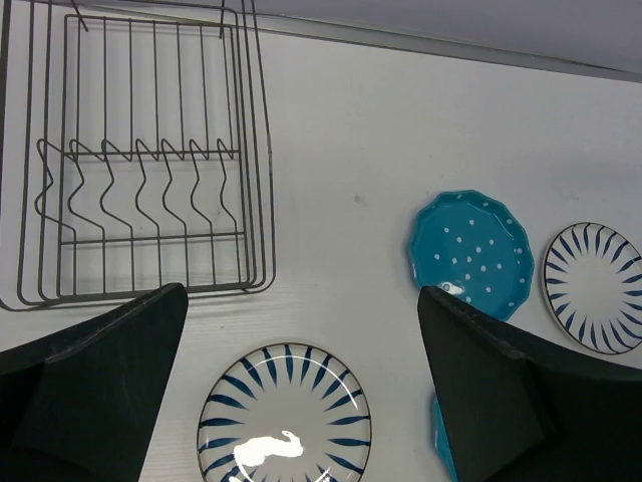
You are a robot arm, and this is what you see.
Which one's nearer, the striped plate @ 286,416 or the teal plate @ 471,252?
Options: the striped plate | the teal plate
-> the striped plate
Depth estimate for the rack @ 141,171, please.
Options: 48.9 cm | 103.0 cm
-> 48.9 cm
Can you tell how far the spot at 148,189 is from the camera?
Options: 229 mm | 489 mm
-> 489 mm
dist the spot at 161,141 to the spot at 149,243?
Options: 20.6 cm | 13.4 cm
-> 13.4 cm
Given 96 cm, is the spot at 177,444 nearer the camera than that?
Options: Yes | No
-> Yes
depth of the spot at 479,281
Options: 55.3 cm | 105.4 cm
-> 55.3 cm
